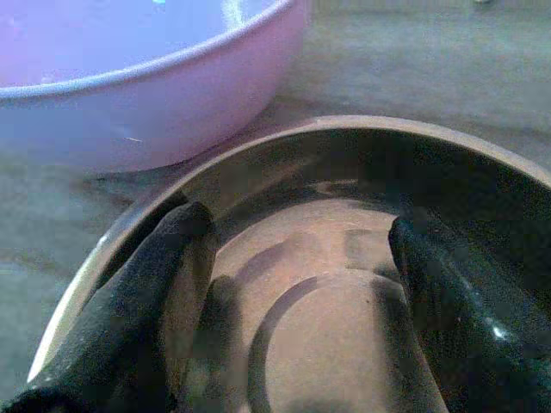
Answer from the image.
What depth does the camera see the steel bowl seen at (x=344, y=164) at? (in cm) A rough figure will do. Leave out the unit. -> 12
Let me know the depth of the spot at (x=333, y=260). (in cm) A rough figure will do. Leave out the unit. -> 11
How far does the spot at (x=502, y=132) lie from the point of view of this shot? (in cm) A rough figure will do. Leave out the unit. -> 14
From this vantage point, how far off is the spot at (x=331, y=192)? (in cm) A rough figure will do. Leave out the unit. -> 12
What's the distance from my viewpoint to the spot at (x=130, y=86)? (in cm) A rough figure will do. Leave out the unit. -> 8
